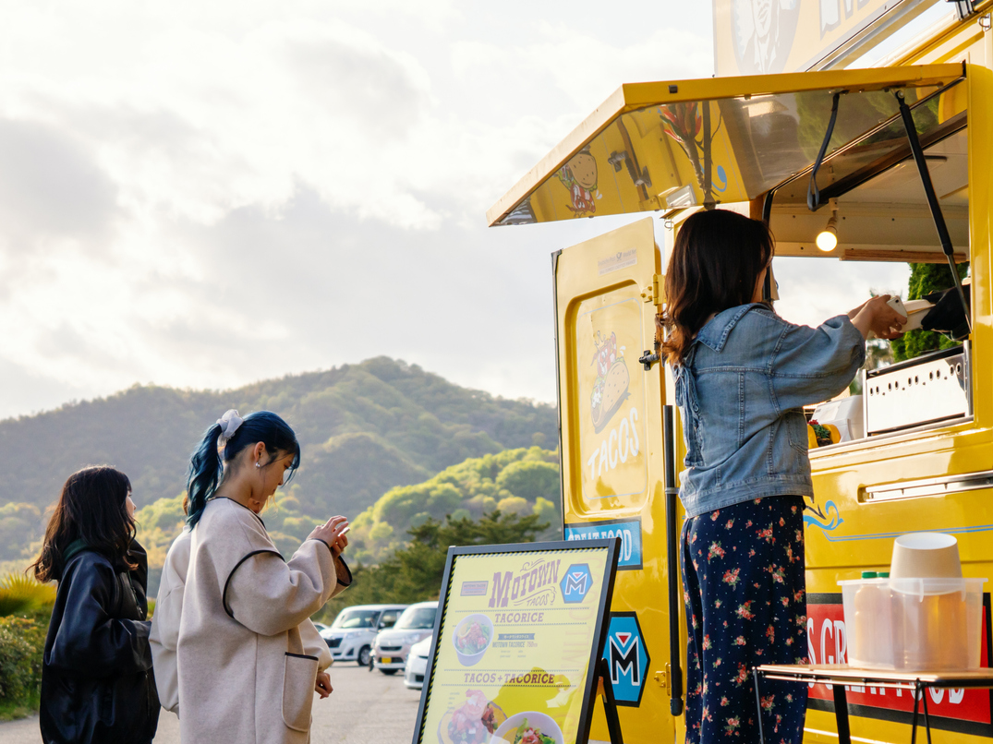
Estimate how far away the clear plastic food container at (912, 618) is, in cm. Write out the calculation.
Edge pixels: (844, 624), (982, 624)
True size ~ 30.1 cm
Apparent size = 982 - 844 = 138 px
Focal length ~ 1460 px
Depth = focal length * true size / apparent size = 1460 * 30.1 / 138 = 318.4 cm
